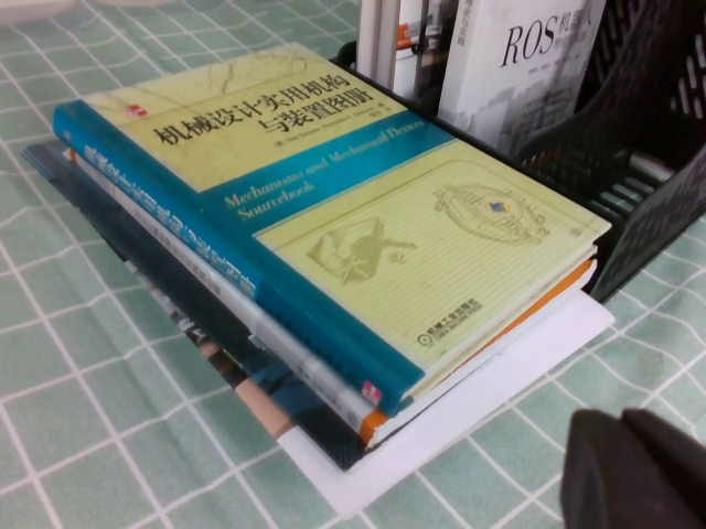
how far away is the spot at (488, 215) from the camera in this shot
35.9 cm.
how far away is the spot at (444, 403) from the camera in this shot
31.3 cm.
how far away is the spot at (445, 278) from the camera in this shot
32.0 cm.
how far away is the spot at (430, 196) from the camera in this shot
36.5 cm.
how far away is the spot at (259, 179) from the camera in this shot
35.8 cm.
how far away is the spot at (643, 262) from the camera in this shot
47.5 cm.
